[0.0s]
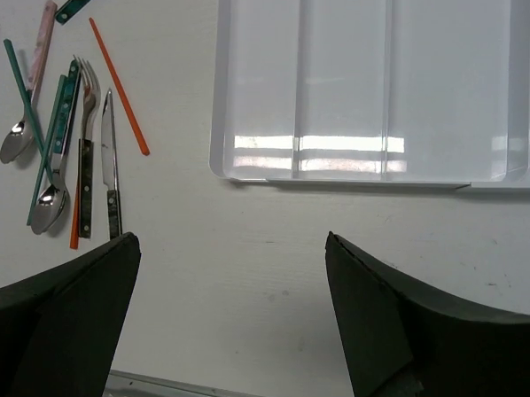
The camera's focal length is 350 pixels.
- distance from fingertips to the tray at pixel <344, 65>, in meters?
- 0.259 m
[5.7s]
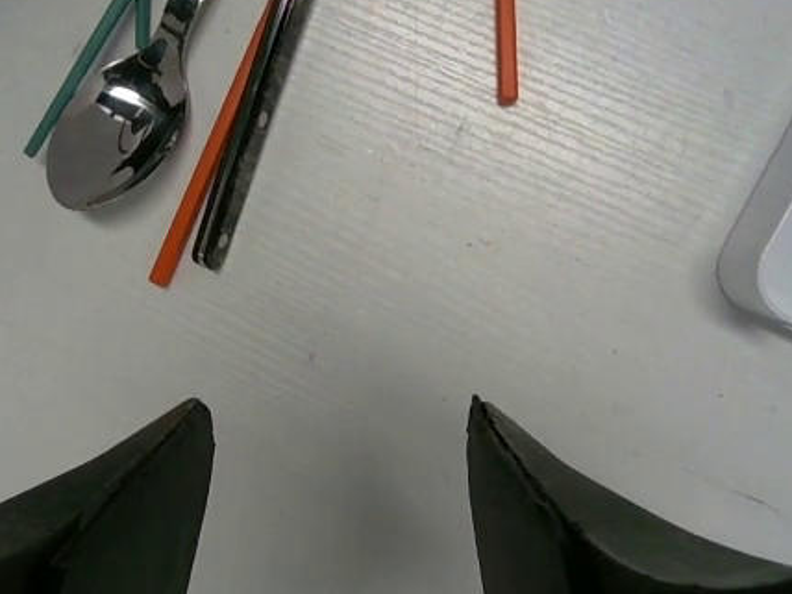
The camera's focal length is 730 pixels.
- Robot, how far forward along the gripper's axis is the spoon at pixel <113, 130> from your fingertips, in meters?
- 0.129 m
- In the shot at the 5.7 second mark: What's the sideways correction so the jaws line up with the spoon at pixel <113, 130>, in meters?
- Left: 0.082 m
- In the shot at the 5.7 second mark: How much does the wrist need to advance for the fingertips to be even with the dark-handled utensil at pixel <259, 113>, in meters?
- 0.141 m
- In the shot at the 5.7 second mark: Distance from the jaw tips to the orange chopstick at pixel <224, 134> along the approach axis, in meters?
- 0.142 m
